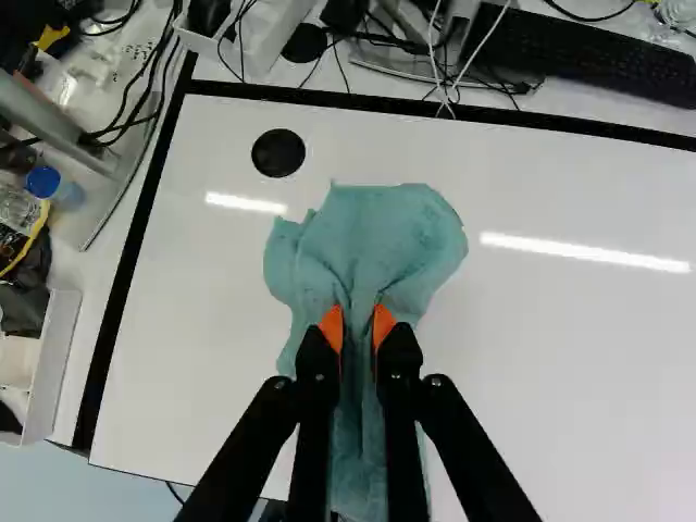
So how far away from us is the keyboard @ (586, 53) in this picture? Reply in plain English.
Roughly 16.8 in from the viewpoint.
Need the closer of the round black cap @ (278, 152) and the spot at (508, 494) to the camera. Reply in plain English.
Looks like the spot at (508, 494).
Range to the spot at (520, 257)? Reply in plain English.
About 15.3 in from the camera.
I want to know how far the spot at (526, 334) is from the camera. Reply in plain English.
14.5 in from the camera.
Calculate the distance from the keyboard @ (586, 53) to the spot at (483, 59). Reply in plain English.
It's about 7.3 in.
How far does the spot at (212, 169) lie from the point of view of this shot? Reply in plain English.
The depth is 16.4 in.
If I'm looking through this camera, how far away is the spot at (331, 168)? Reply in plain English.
16.5 in or so.
